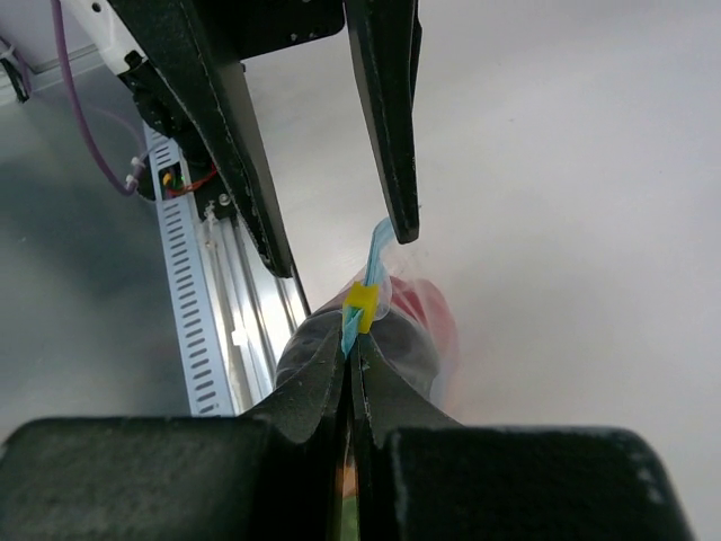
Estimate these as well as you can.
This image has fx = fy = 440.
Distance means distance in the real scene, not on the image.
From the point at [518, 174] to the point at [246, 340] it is 12.5 inches.
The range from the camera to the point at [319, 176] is 19.3 inches.
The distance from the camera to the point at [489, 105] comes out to 19.2 inches.
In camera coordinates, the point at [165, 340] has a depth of 17.2 inches.
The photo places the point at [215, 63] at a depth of 3.9 inches.
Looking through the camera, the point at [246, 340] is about 16.5 inches away.
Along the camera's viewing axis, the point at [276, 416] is 3.0 inches out.
